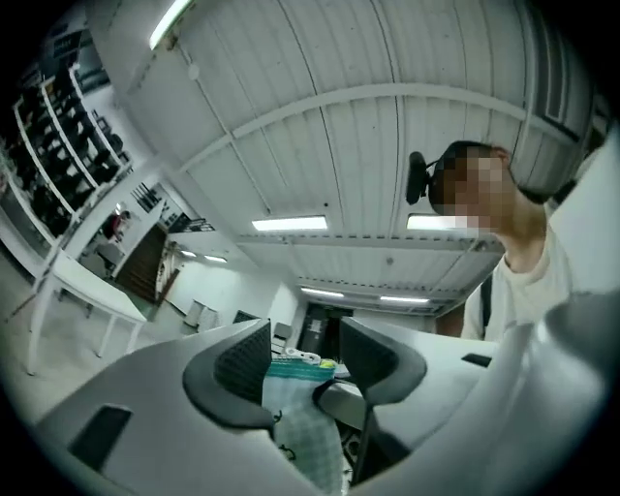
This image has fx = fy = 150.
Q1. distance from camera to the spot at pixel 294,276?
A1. Its depth is about 15.4 ft.

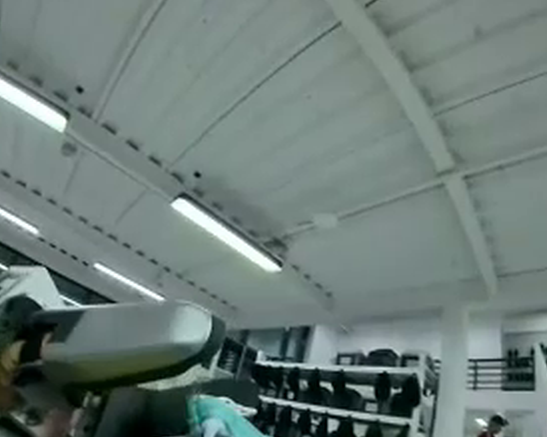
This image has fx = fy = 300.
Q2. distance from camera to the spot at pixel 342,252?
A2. Its depth is about 10.5 ft.

